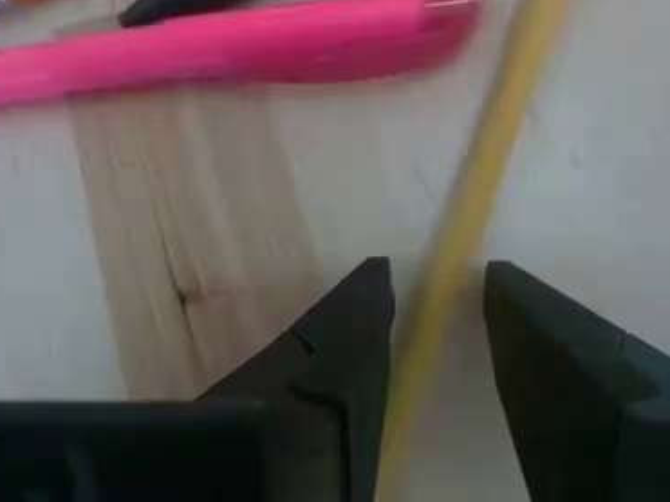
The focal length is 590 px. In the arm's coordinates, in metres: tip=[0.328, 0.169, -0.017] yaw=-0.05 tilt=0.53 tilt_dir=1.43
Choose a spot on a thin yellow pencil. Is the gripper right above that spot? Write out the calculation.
Thin yellow pencil: at (499, 150)
Spot straight below the gripper: (438, 281)
Gap right in the picture ≈ 0.012 m
Gap up in the picture ≈ 0.025 m
Picture right, in the arm's axes = (cos(yaw), sin(yaw)) = (cos(-0.05), sin(-0.05)) = (0.999, -0.050)
Picture up, in the arm's axes = (-sin(yaw), cos(yaw)) = (0.050, 0.999)
Move = gap right × picture right + gap up × picture up = 0.012 × (0.999, -0.050) + 0.025 × (0.050, 0.999) = (0.013, 0.024) m
New position = tip + move = (0.328, 0.169) + (0.013, 0.024) = (0.341, 0.193) m
Distance to move = √(0.013² + 0.024²) = 0.027 m
Lined up (within 0.02 m)? 0.027 ≥ 0.02, so no
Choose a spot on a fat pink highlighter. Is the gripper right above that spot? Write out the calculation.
Fat pink highlighter: at (148, 55)
Spot straight below the gripper: (438, 281)
Gap right in the picture ≈ -0.053 m
Gap up in the picture ≈ 0.039 m
Picture right, in the arm's axes = (cos(yaw), sin(yaw)) = (cos(-0.05), sin(-0.05)) = (0.999, -0.050)
Picture up, in the arm's axes = (-sin(yaw), cos(yaw)) = (0.050, 0.999)
Move = gap right × picture right + gap up × picture up = -0.053 × (0.999, -0.050) + 0.039 × (0.050, 0.999) = (-0.051, 0.042) m
New position = tip + move = (0.328, 0.169) + (-0.051, 0.042) = (0.277, 0.211) m
Distance to move = √((-0.051)² + 0.042²) = 0.066 m
Lined up (within 0.02 m)? 0.066 ≥ 0.02, so no
